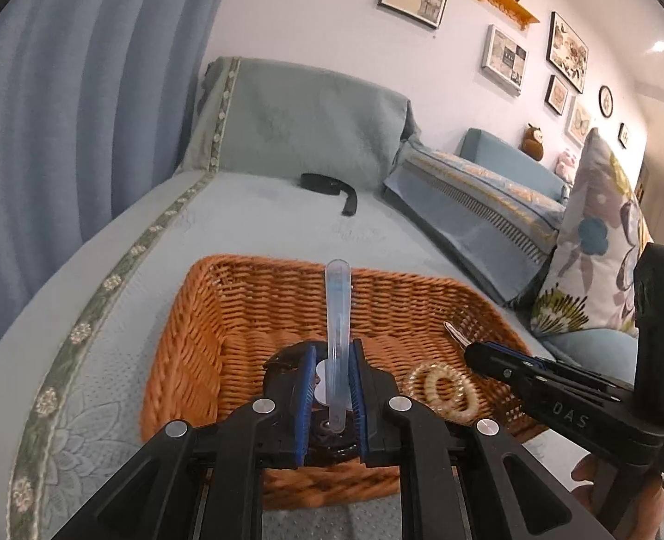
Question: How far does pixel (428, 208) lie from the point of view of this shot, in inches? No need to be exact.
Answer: 31

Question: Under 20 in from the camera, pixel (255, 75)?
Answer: nope

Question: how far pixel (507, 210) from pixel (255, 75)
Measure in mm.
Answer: 912

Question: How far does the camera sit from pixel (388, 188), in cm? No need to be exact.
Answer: 102

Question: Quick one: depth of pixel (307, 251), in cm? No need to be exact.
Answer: 43

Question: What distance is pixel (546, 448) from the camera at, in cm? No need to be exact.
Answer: 18

